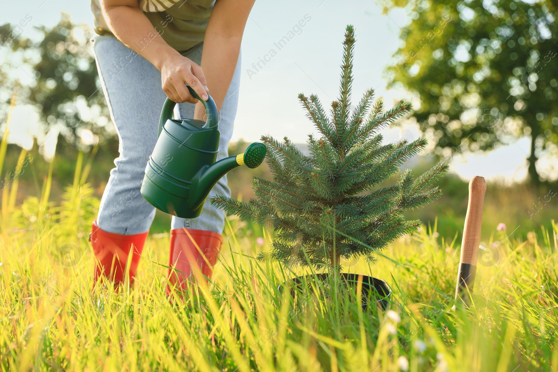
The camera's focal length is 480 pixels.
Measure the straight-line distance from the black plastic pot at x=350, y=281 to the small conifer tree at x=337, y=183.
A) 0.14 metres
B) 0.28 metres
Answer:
B
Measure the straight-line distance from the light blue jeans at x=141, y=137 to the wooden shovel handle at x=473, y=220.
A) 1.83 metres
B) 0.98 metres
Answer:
B
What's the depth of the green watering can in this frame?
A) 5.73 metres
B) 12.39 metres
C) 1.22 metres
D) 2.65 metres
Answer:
C
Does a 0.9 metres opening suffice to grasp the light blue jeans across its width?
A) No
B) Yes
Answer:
B
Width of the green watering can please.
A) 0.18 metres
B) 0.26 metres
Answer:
A
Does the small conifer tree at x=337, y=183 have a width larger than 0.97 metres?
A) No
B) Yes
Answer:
A
